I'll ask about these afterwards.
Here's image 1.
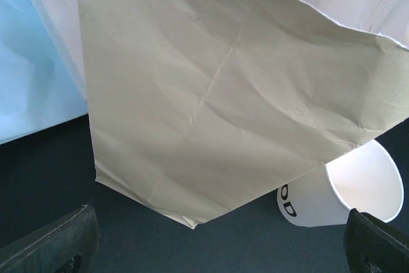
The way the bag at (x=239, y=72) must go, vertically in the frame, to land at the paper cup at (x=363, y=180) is down.
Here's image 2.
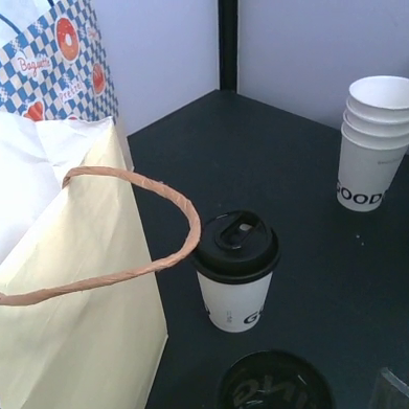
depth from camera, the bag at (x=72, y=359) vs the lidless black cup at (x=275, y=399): closer
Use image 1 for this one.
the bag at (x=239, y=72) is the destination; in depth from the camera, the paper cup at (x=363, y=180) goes closer
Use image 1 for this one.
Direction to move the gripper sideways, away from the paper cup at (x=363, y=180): left.
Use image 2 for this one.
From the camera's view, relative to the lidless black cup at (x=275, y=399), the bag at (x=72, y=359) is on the left.
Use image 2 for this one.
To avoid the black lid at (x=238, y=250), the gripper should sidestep left.
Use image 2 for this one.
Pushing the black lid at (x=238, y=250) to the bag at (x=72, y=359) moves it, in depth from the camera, closer
